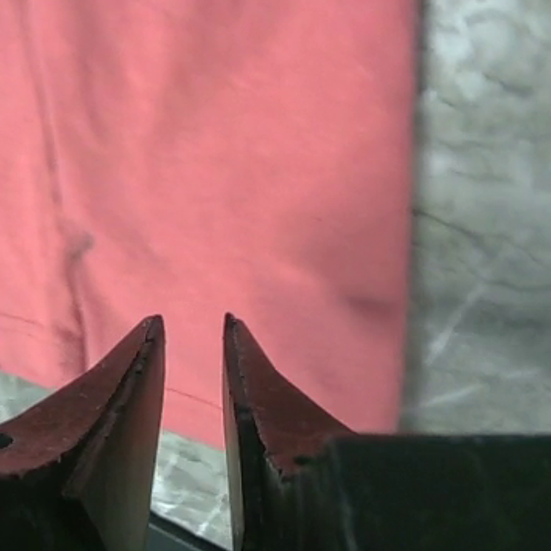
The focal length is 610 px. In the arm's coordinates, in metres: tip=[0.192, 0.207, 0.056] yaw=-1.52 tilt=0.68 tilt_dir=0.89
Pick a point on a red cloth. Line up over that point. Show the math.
Red cloth: at (113, 107)
Going straight down, the gripper lands at: (274, 261)
Gap right in the picture ≈ -0.057 m
Gap up in the picture ≈ 0.041 m
Picture right, in the arm's axes = (cos(yaw), sin(yaw)) = (cos(-1.52), sin(-1.52)) = (0.051, -0.999)
Picture up, in the arm's axes = (-sin(yaw), cos(yaw)) = (0.999, 0.051)
Move = gap right × picture right + gap up × picture up = -0.057 × (0.051, -0.999) + 0.041 × (0.999, 0.051) = (0.038, 0.059) m
New position = tip + move = (0.192, 0.207) + (0.038, 0.059) = (0.230, 0.266) m
Length of the move = √(0.038² + 0.059²) = 0.070 m
Lined up already (within 0.02 m)? 0.070 ≥ 0.02, so no
